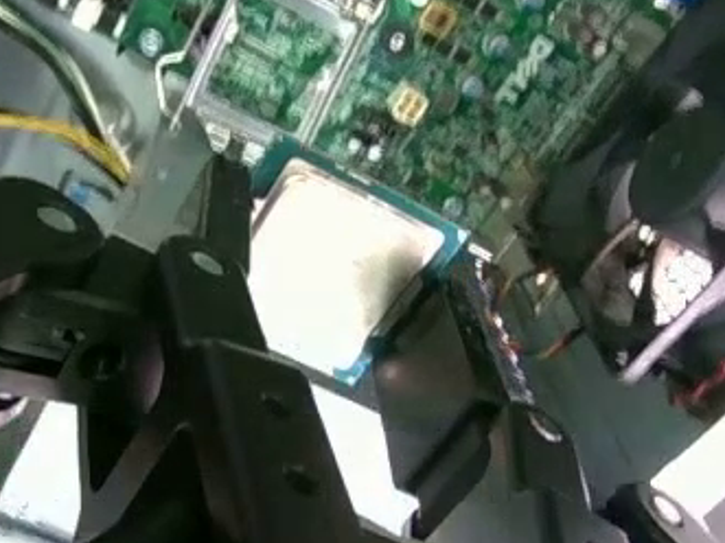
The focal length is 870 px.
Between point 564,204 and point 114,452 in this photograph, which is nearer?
point 114,452

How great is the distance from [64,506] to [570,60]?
0.233 meters

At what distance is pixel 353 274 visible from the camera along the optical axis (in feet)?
0.500

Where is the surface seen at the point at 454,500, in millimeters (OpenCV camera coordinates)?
(13, 33, 124)

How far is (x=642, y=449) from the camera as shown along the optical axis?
0.232m

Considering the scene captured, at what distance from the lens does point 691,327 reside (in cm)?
21.8

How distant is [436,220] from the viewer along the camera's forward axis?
0.495 feet

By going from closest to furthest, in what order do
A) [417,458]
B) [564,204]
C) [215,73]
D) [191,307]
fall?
[191,307]
[417,458]
[564,204]
[215,73]

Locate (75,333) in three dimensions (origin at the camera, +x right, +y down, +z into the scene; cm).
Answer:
(-3.5, 0.8, 10.3)

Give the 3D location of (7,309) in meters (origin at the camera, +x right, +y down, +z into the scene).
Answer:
(-0.041, 0.004, 0.097)

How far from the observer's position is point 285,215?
0.145 metres

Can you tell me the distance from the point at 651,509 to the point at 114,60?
26.5cm

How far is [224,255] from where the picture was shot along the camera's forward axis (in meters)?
0.115

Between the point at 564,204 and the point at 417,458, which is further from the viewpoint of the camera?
the point at 564,204

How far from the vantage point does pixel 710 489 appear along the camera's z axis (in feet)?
0.724

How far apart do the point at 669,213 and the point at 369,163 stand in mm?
131

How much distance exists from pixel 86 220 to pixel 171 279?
15 mm

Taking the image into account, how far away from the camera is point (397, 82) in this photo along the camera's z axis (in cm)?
32.6

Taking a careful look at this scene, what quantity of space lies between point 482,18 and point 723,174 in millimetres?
121

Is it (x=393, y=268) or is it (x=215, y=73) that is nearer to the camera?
(x=393, y=268)

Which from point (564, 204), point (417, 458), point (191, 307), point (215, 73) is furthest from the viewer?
point (215, 73)

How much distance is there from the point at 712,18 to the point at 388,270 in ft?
0.531

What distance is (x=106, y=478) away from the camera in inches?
4.00
